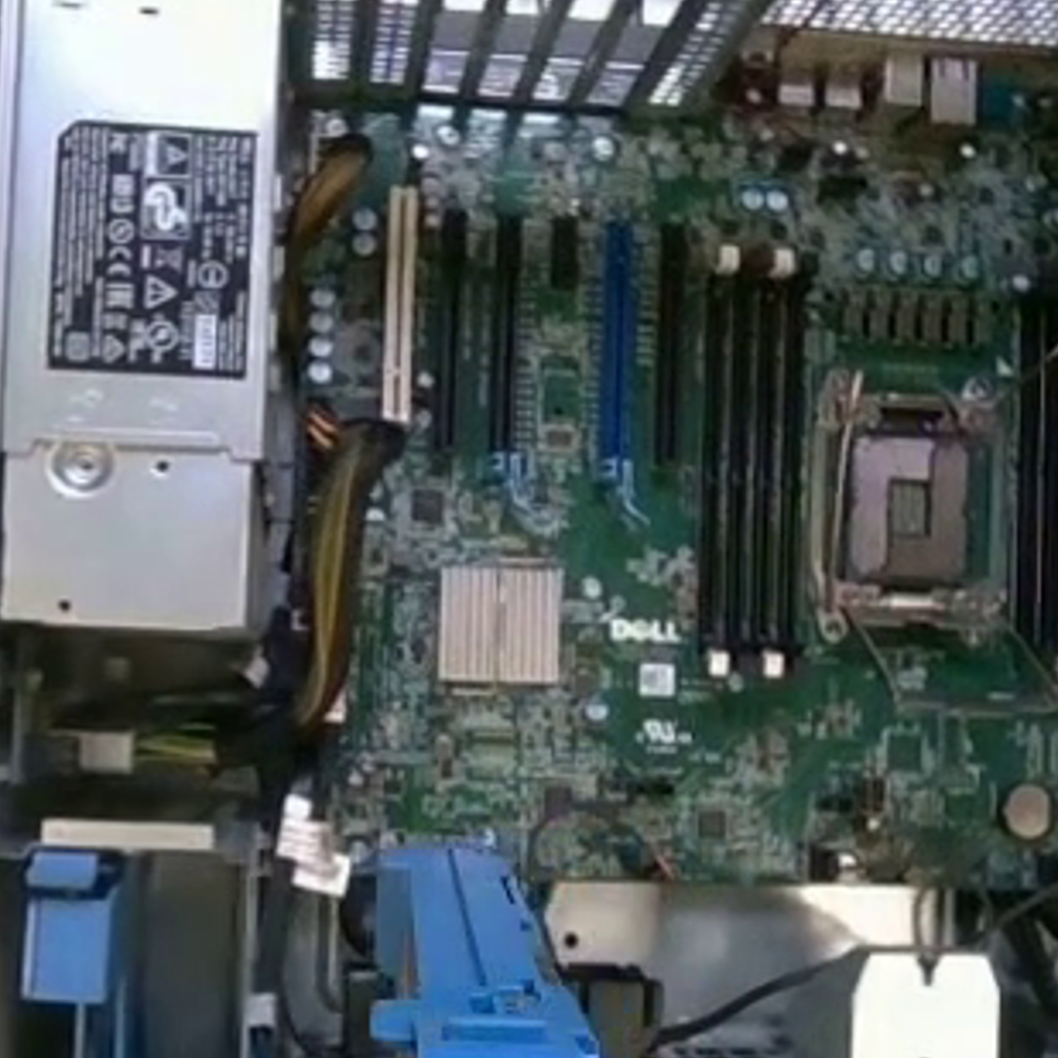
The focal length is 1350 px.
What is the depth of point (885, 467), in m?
0.509
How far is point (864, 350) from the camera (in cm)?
51.0
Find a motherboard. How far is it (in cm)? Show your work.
Location: (751, 576)
Edge pixels: (719, 121), (719, 878)
Span in the image = 878 - 121 = 757 px
True span ≈ 28.6 cm
Distance = focal length · true span / span in the image = 1350 · 28.6 / 757 = 51.0 cm
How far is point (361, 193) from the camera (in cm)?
49.5
